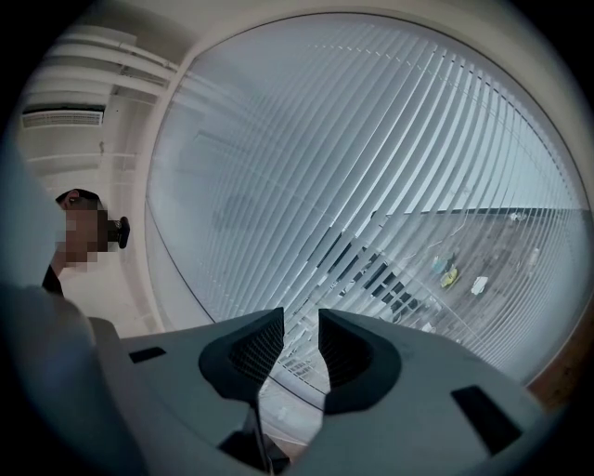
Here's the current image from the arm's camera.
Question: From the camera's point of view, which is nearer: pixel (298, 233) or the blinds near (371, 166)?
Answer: The blinds near (371, 166).

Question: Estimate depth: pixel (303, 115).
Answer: 19.7 cm.

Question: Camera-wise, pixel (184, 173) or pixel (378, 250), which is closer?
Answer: Pixel (378, 250).

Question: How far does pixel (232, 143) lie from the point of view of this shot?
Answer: 26.6 cm.

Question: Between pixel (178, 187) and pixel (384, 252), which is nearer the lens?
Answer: Pixel (384, 252).

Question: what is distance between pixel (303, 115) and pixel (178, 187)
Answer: 47.8 cm.

